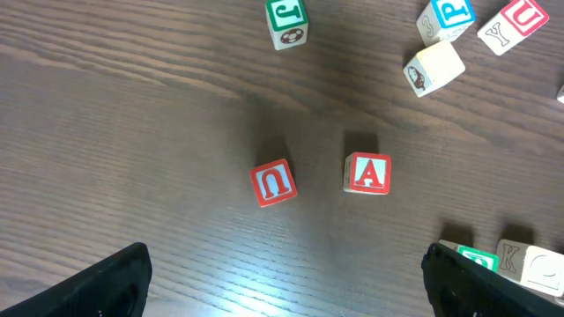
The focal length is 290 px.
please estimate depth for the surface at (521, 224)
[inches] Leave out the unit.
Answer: 9.4
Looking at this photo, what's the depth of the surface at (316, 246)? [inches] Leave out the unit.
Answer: 9.5
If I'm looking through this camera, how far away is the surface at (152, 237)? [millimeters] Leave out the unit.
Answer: 244
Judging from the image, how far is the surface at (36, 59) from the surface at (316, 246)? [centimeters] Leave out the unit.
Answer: 31.2
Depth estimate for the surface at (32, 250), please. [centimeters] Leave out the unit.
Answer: 24.5
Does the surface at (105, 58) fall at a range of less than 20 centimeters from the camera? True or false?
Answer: False
